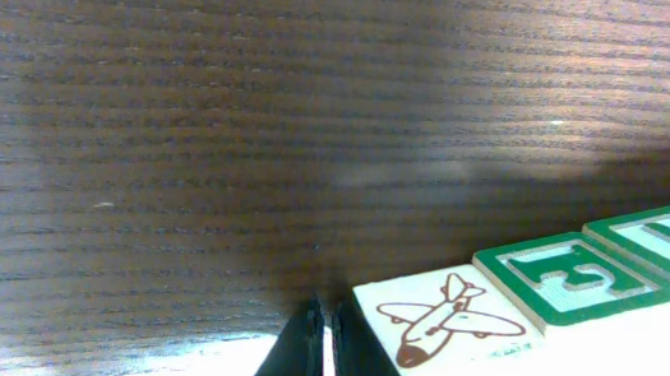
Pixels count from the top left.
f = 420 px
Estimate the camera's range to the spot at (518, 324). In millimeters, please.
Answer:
Depth: 82 mm.
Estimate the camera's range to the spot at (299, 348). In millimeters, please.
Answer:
Depth: 70 mm.
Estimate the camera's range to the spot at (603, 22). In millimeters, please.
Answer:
Depth: 93 mm.
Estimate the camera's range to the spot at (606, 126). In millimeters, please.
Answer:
Depth: 102 mm.
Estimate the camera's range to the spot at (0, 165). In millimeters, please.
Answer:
Depth: 72 mm.
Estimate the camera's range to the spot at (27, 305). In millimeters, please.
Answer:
Depth: 80 mm.
